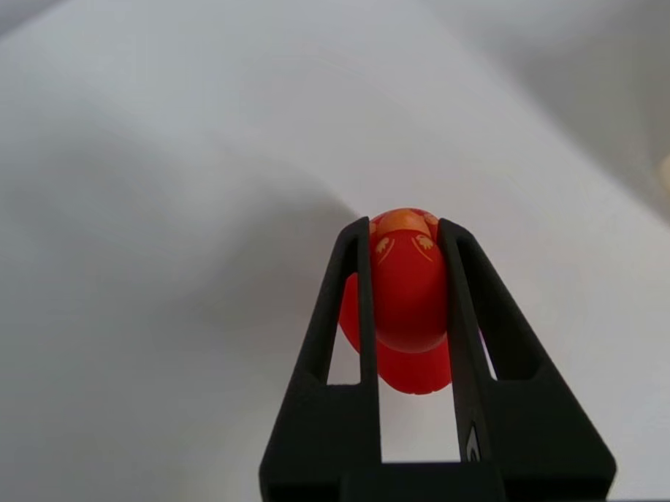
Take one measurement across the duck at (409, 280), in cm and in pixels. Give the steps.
Real size ≈ 5.2 cm
Endpoints: (404, 208), (417, 394)
Size in the image = √((417 − 404)² + (394 − 208)²) = 186 px
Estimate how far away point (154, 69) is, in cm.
20.6
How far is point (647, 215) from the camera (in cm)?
20.6
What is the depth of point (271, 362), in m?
0.173
